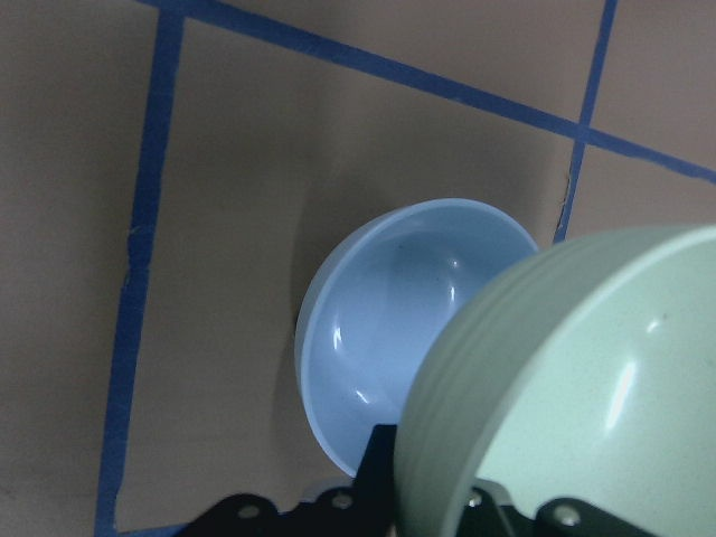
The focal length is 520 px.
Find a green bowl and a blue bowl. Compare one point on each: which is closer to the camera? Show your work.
Green bowl: pixel (593, 392), depth ≈ 15.9 cm
Blue bowl: pixel (392, 337), depth ≈ 27.8 cm
Depths: 15.9 < 27.8
Closer to the camera: green bowl
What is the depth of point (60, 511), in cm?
22.8
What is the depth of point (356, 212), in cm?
26.3
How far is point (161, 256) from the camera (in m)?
0.23
